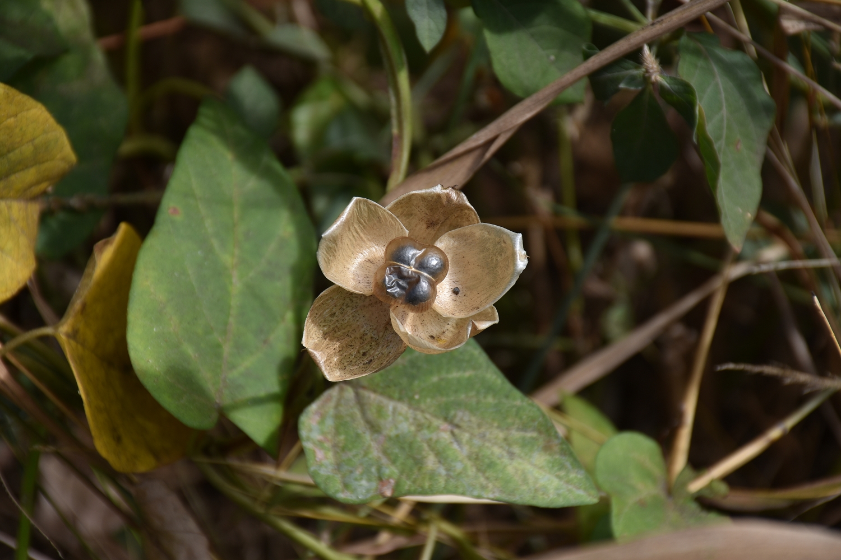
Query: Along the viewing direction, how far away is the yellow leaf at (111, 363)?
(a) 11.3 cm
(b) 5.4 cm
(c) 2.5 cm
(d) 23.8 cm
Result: (a)
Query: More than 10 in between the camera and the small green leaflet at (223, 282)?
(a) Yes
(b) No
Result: (b)
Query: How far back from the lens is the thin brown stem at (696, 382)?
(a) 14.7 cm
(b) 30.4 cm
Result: (a)
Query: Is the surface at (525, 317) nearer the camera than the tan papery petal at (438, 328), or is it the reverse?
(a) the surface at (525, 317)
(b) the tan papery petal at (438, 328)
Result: (b)
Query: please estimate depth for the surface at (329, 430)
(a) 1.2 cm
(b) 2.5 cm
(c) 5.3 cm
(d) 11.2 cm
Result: (d)
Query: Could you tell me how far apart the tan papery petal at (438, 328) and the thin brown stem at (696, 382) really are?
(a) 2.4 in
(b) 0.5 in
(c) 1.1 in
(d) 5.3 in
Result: (a)
